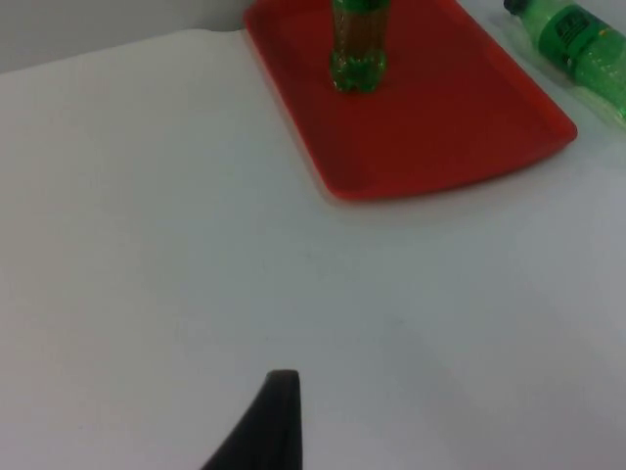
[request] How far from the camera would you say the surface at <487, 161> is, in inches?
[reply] 22.6
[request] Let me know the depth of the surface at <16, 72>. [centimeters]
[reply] 67.1
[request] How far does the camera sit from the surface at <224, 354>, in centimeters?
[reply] 44.3
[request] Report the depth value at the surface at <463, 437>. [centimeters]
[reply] 40.4
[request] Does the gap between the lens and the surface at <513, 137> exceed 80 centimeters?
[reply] No.
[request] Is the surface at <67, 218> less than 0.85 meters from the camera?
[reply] Yes.
